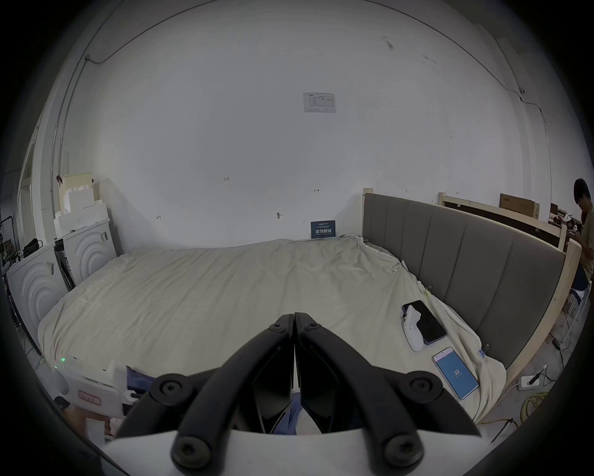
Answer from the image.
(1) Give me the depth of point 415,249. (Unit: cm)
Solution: Around 58.8 cm
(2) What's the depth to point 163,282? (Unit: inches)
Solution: Around 26.3 in
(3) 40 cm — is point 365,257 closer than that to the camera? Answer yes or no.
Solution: No
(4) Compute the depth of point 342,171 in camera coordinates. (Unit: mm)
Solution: Around 1133 mm
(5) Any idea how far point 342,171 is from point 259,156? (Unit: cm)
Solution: Around 57.2 cm
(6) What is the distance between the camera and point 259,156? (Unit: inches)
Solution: Around 42.2 in
